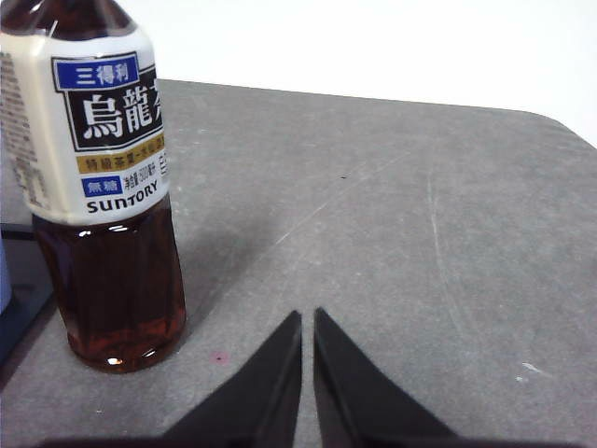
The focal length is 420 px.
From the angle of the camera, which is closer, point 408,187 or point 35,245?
point 35,245

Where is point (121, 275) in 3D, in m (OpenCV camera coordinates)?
(-0.087, 0.025, 0.200)

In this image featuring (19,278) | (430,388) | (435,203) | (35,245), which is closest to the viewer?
(430,388)

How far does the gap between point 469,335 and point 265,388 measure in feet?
0.770

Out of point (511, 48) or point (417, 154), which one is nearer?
point (417, 154)

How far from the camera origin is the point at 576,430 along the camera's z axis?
228 mm

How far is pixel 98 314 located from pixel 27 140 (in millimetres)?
92

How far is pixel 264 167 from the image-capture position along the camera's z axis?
451mm

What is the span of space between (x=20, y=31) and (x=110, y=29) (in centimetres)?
2.8

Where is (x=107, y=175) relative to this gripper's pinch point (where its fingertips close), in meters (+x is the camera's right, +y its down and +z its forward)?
(-0.081, -0.049, 0.047)

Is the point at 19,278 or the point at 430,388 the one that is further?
the point at 19,278

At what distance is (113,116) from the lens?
0.160m

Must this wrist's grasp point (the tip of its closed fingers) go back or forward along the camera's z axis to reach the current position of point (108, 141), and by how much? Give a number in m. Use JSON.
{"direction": "forward", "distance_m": 0.040}

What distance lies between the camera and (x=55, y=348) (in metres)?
0.240

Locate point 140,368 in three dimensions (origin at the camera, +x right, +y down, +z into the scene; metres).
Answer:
(-0.092, 0.081, 0.234)

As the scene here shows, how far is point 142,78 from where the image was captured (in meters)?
0.165

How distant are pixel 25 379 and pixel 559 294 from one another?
356 millimetres

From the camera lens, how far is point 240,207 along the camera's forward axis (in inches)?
15.02

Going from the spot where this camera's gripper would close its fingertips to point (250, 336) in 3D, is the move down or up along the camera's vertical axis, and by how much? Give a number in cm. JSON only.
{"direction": "down", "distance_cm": 4.1}

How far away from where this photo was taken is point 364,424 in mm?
69

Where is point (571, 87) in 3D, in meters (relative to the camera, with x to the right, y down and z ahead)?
(0.418, -0.214, 0.665)

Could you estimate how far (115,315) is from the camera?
0.695 feet

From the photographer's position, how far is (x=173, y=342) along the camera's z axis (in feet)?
0.803

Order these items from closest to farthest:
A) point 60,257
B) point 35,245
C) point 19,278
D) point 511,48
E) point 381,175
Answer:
1. point 60,257
2. point 19,278
3. point 35,245
4. point 381,175
5. point 511,48

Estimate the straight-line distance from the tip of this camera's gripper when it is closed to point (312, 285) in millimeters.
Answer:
184

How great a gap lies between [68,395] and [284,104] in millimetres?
503

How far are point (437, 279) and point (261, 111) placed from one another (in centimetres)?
37.6
